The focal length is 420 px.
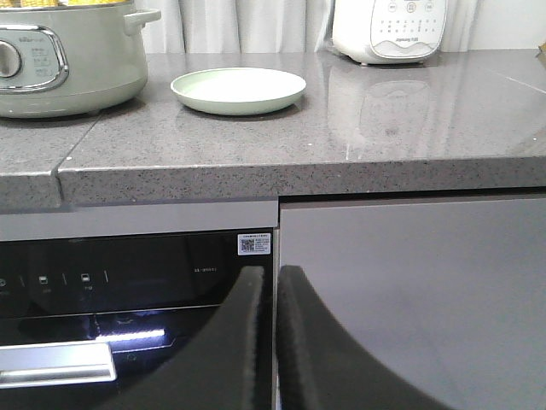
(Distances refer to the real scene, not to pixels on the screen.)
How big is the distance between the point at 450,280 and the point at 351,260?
14.1cm

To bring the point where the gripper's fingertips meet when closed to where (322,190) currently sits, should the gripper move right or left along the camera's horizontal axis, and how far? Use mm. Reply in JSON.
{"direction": "right", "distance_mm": 55}

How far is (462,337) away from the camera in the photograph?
0.615 meters

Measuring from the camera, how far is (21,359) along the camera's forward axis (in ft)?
1.822

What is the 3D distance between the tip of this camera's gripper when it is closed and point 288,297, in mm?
24

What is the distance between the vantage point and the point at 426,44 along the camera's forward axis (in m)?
0.832

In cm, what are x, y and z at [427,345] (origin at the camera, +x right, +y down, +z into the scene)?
(22.2, 21.8, 61.6)

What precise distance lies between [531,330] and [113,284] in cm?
58.1

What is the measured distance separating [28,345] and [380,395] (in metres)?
0.604

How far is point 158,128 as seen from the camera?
535 millimetres

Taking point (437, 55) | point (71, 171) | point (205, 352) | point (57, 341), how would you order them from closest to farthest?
point (205, 352) < point (71, 171) < point (57, 341) < point (437, 55)

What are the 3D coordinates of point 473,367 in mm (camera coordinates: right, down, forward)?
(302, 263, 650)

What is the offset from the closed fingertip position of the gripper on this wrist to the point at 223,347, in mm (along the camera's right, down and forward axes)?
(-9, -2, -43)

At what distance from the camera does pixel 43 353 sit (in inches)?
21.79

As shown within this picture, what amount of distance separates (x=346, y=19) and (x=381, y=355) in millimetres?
637

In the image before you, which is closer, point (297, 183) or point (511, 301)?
point (297, 183)

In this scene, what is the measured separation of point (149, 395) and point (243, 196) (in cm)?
40.1

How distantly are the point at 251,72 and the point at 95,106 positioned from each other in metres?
0.263

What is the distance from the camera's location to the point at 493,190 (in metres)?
0.503

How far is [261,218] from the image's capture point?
487 mm

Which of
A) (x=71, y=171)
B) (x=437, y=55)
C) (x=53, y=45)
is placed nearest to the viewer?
(x=71, y=171)

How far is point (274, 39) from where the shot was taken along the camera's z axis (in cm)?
101.0

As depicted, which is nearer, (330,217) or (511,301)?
(330,217)

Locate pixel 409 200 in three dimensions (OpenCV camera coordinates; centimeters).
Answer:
(15.8, 0.8, 49.1)

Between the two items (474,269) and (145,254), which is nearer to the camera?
(145,254)

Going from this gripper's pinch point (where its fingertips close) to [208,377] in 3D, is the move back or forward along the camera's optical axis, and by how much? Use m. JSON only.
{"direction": "back", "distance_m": 0.054}

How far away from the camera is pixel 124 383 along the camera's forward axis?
0.596 metres
